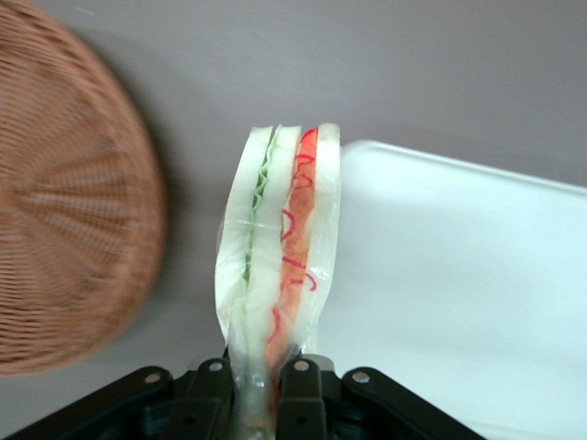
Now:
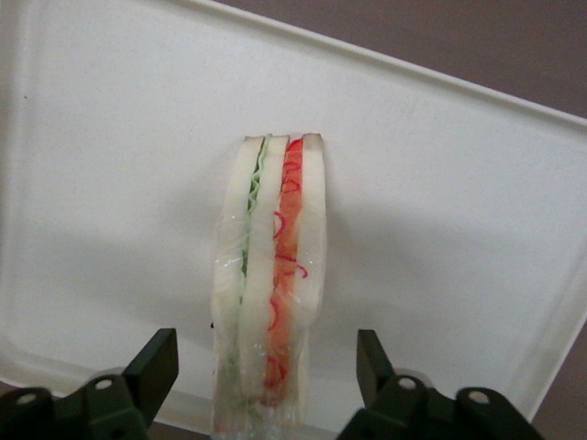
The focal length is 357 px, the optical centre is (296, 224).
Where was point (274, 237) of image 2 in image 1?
moved
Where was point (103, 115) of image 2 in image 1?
[380, 232]
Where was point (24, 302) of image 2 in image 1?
hidden
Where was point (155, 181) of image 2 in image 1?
[412, 271]
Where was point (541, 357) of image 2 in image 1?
out of view
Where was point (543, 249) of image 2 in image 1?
out of view
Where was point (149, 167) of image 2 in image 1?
[409, 262]
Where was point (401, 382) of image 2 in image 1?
on the gripper
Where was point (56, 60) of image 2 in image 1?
[353, 199]
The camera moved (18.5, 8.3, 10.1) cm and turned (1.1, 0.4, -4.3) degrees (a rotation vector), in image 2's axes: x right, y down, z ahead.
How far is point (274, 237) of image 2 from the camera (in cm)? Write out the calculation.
In image 1: it moved, so can't triangulate
Depth by eye ≈ 16.0 cm
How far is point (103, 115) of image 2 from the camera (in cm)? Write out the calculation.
In image 1: (380, 232)
Lens distortion: small
Without the rotation = (380, 232) rotated by (-1.1, -0.4, 4.3) degrees = (376, 245)
Disparity in x = 376 - 103 = 273 px
Pixels from centre = 376 - 296 = 80 px
Depth = (focal length × move right - pixels from centre × move ahead) / disparity = (357 × 18.5 - 80 × 10.1) / 273 = (6604.5 - 808) / 273 = 5796.5 / 273 = 21.2 cm
